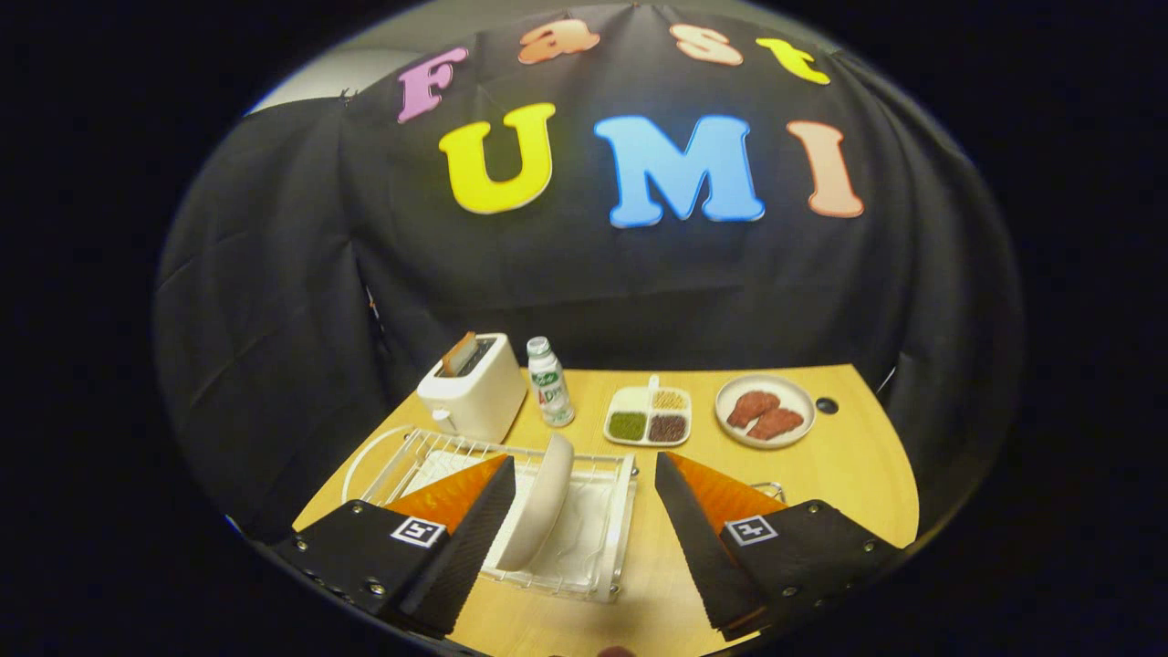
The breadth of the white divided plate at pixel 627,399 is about 159 millimetres.
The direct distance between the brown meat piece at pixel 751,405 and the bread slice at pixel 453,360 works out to 553 millimetres.
